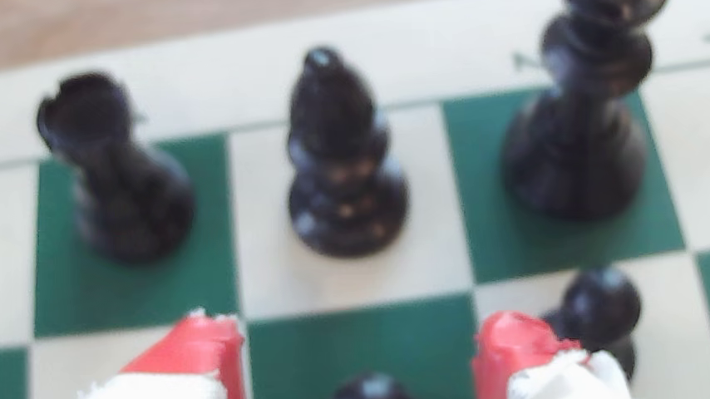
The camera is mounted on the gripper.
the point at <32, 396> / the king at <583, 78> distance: 4.0 in
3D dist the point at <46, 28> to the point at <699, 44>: 5.2 in
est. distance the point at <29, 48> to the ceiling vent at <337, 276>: not in frame
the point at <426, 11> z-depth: 7.7 in
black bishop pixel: <346, 155>
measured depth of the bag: no bag visible
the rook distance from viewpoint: 6.1 in
